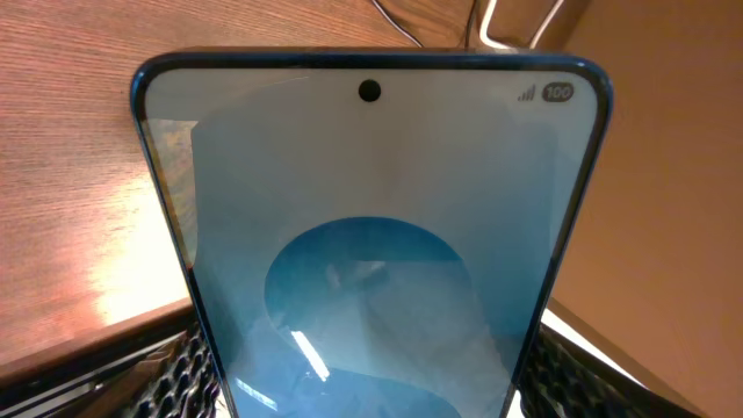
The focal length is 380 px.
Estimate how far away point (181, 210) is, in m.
0.070
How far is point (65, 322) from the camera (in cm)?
28.5
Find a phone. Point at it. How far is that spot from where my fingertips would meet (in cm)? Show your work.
Where the fingertips would meet: at (368, 343), depth ≈ 9.5 cm
Phone: at (369, 173), depth ≈ 6.6 cm
Forward = object depth - fingertip depth = 6.6 - 9.5 = -2.9 cm
Right of the fingertips ≈ 0.1 cm
Down from the fingertips ≈ -4.0 cm
Distance = √(forward² + right² + down²) = √((-2.9)² + 0.1² + (-4.0)²) = 4.9 cm
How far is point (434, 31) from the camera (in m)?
0.413
